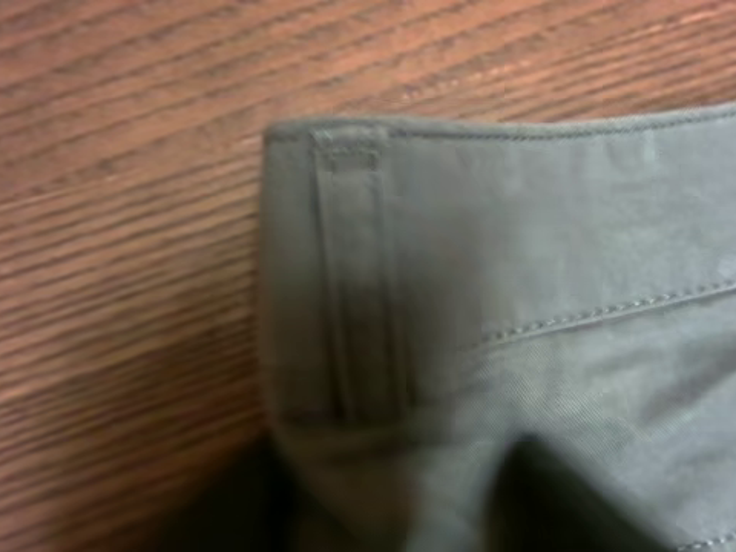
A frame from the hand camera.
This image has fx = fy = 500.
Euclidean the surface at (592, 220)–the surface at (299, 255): 65 millimetres
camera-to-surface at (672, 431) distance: 101 millimetres
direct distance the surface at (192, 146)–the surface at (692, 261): 115 millimetres
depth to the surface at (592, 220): 108 millimetres
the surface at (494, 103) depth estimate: 114 millimetres
